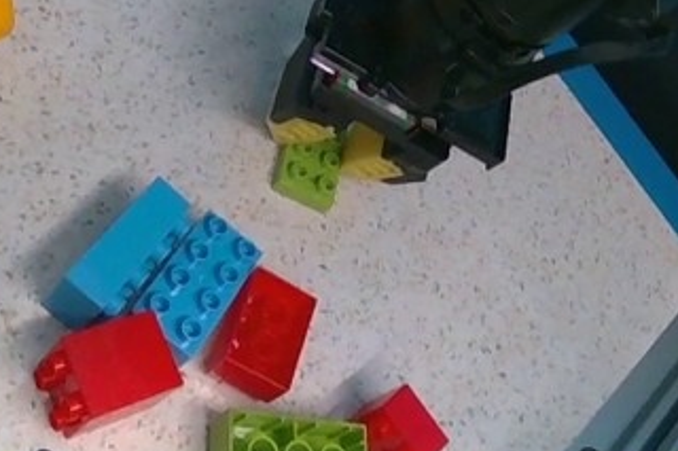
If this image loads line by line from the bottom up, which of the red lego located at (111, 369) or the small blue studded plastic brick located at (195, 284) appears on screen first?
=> the red lego
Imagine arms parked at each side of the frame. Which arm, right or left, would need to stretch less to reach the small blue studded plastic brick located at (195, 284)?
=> left
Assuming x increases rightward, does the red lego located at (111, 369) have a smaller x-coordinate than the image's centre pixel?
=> yes
